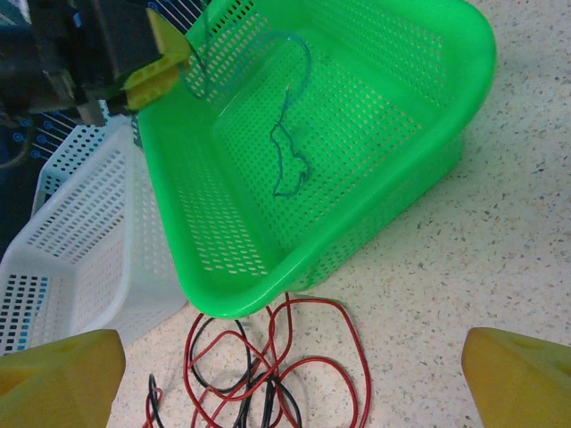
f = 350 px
[request] depth of the spot at pixel (195,120)
(Unit: centimeters)
[reply] 47.6 centimeters
[request] Is the spot at pixel (480,202) nearer than 59 centimeters to the camera or not?
[reply] yes
[request] How distant is the spot at pixel (3,217) from the spot at pixel (480,202) in centimeters?
[reply] 83.4 centimeters
[request] 20 centimeters — is the spot at pixel (426,259) closer than that to the camera?
[reply] no
[request] Based on this photo, what's the distance between the spot at pixel (426,259) and the spot at pixel (486,333) in centimeters?
[reply] 18.4 centimeters
[request] How far are the spot at pixel (195,120) and the spot at pixel (81,379) from each other in centimeters?
[reply] 44.0 centimeters
[request] If I'm looking through this camera, how far away is the spot at pixel (486,333) in centimeters?
[reply] 8.4 centimeters
[request] Along the viewing direction, how far away is the spot at pixel (81,379) in centimeters?
[reply] 7.8 centimeters
